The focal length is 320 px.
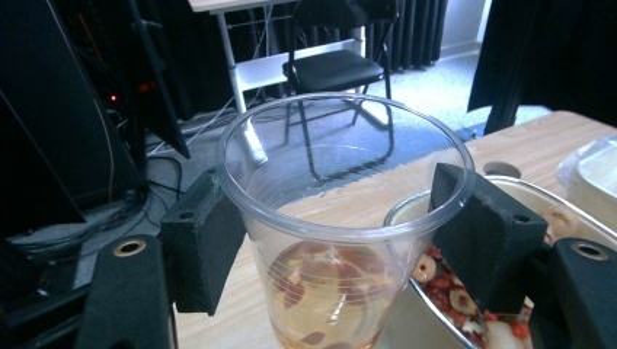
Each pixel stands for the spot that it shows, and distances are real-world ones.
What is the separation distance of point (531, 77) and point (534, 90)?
88 millimetres

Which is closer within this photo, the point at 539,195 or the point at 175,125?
the point at 539,195

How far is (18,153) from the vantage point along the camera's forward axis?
97.8 centimetres

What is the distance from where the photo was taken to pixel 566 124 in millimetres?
550

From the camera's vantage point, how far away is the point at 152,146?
69.51 inches

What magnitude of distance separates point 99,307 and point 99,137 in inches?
49.32

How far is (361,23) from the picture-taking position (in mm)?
1131

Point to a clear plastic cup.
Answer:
[335, 218]

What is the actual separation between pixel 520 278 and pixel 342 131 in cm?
7.8

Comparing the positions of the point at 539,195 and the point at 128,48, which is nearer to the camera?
the point at 539,195

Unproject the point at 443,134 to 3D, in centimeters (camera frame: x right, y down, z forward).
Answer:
(4.1, -1.2, 9.5)

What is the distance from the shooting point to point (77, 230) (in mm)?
1248

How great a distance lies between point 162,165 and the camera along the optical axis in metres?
1.61

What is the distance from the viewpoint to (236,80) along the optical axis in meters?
1.60

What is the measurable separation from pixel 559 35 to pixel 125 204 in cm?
193.8

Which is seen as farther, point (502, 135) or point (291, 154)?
point (502, 135)

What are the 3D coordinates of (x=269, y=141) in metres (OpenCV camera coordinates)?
(-0.014, -0.012, 0.116)

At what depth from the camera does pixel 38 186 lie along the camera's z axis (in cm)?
106.0
